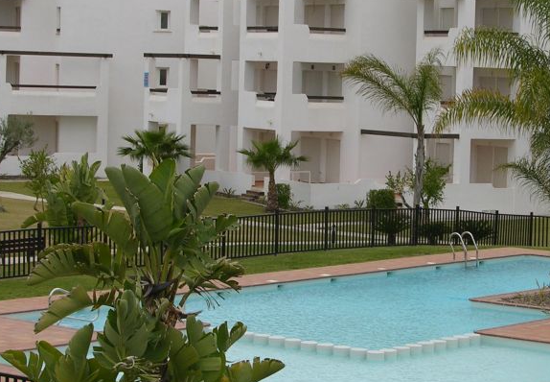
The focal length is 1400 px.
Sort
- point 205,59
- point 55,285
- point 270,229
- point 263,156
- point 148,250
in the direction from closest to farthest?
point 148,250, point 55,285, point 270,229, point 263,156, point 205,59

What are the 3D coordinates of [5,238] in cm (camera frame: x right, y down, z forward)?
(-620, 109, 3295)

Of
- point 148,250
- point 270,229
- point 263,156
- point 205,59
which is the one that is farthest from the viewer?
point 205,59

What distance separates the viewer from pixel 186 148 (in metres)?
49.6

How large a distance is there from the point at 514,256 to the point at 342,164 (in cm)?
1637

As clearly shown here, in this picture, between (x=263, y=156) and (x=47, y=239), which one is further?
(x=263, y=156)

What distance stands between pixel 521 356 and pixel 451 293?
667cm

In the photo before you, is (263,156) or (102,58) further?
(102,58)

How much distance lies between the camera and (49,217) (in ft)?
99.2

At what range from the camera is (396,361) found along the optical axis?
22425mm

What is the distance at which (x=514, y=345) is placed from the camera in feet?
75.7

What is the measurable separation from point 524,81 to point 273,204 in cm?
2052

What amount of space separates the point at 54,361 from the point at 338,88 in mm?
39949

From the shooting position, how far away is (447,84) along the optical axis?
4894 cm

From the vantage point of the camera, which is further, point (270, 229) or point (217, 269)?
point (270, 229)

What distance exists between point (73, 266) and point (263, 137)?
133 feet

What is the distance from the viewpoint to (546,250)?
34.2m

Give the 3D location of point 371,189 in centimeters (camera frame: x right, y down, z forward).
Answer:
(326, -5, 4743)

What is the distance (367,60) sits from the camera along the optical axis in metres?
40.4

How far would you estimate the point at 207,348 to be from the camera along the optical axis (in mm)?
11504

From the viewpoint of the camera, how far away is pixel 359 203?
152 ft

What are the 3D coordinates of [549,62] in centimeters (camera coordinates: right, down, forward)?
(520, -243, 2632)

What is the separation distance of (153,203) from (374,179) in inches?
1475
